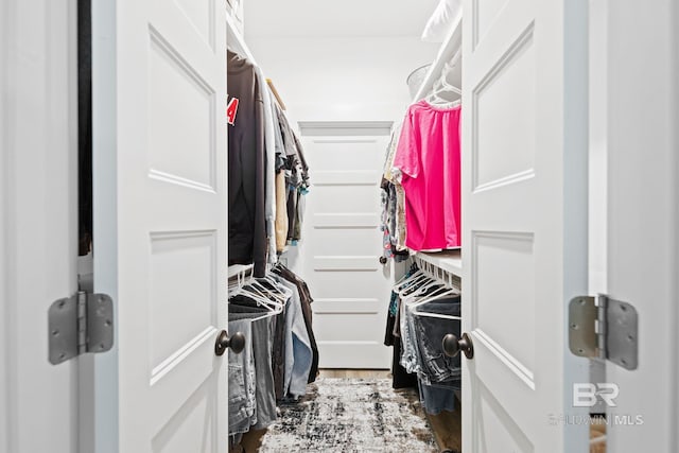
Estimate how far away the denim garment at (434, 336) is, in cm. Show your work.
Opposite edges: (438, 299), (437, 383)
Physical size ≈ 35.2 cm
Size in the image = √((438 − 437)² + (383 − 299)²) = 84 px
Focal length ≈ 400 px
Depth = focal length × physical size / size in the image = 400 × 35.2 / 84 = 167.6 cm
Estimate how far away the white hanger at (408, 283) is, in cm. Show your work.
Opposite edges: (397, 293), (423, 272)
Physical size ≈ 21.0 cm
Size in the image = √((423 − 397)² + (293 − 272)²) = 33 px
Depth = focal length × physical size / size in the image = 400 × 21.0 / 33 = 254.5 cm
